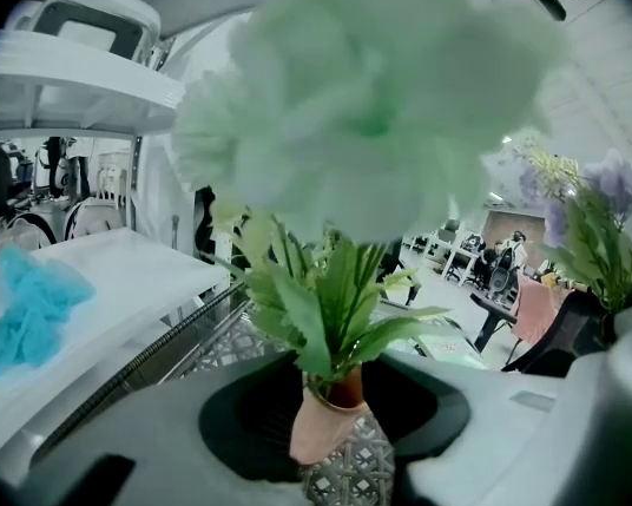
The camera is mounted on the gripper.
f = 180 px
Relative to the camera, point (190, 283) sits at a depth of 16.2 in.
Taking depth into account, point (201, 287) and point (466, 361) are 26.5 in apart.
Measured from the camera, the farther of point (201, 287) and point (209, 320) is point (201, 287).
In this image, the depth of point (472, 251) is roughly 120.6 in.
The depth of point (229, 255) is 20.9 in.
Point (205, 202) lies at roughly 34.3 in from the camera.
